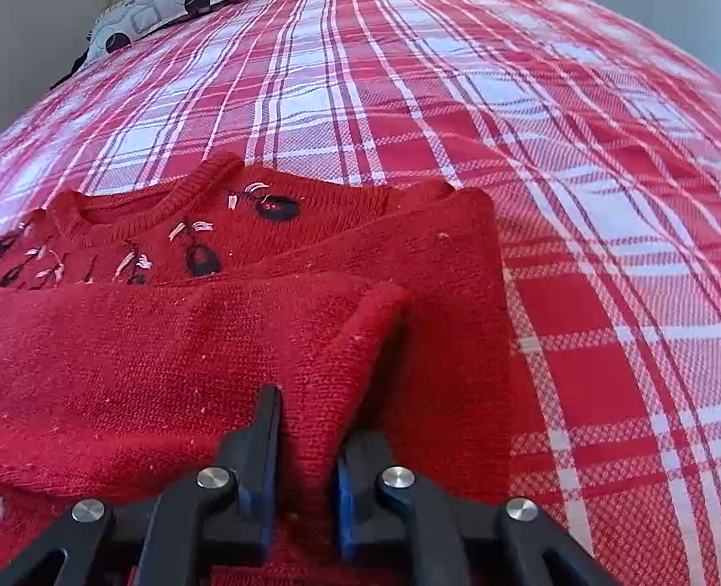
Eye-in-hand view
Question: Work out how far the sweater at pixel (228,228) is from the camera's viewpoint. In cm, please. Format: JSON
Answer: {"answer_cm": 18.7}

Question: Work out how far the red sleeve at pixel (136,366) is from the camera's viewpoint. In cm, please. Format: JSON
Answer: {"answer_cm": 12.0}

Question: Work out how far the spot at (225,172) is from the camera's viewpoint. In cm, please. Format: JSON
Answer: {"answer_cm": 22.1}

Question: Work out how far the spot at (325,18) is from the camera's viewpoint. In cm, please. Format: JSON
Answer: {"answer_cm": 52.0}

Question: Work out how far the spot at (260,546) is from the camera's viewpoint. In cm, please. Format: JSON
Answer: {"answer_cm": 6.1}

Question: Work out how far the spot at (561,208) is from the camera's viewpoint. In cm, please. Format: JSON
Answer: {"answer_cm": 17.3}

